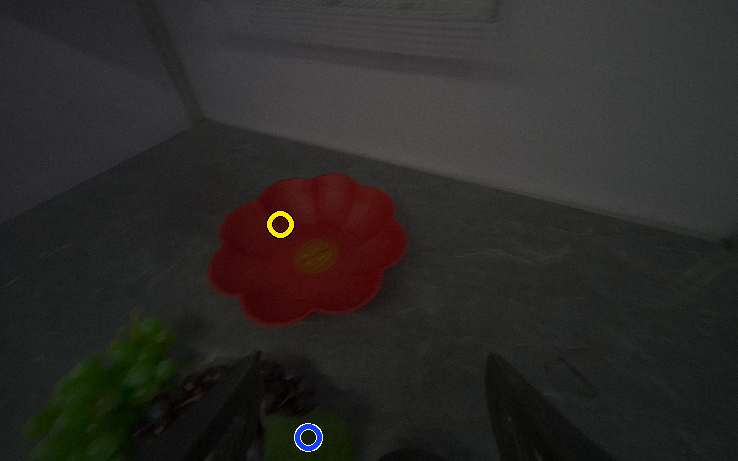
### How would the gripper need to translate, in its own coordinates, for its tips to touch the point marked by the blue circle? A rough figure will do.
5 cm left, 13 cm down, 4 cm forward

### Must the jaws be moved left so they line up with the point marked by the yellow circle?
yes

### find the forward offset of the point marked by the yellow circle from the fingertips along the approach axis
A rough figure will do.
30 cm

